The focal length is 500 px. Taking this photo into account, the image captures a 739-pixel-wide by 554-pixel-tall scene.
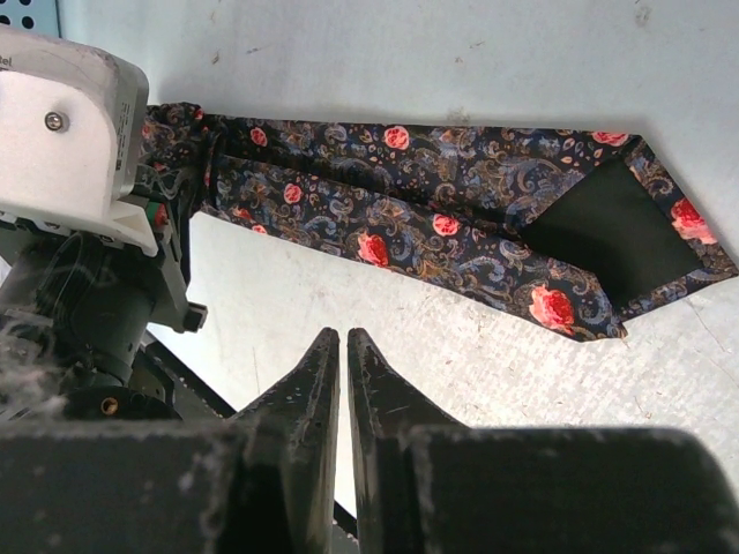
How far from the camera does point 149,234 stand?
17.0cm

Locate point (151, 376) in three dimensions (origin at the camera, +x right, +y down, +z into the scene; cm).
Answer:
(-19.1, 8.8, 42.5)

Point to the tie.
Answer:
[404, 202]

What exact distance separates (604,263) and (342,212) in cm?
11.6

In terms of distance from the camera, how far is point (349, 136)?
0.234 metres

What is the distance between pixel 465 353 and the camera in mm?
243

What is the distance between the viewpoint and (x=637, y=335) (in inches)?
7.66

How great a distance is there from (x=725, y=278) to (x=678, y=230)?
0.071 feet

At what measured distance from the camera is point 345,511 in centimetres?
10.9

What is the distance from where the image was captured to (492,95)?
0.197 m

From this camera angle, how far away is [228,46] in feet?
0.877

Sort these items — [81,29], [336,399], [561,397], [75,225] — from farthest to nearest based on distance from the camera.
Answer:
[81,29] → [561,397] → [75,225] → [336,399]

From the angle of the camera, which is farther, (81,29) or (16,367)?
(81,29)

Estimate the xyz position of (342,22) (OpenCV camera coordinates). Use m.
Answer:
(-0.012, -0.115, 0.223)

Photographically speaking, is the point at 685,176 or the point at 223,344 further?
the point at 223,344

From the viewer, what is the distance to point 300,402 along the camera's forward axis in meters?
0.088

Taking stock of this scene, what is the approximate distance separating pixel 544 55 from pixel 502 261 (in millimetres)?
77

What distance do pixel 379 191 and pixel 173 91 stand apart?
0.164 m
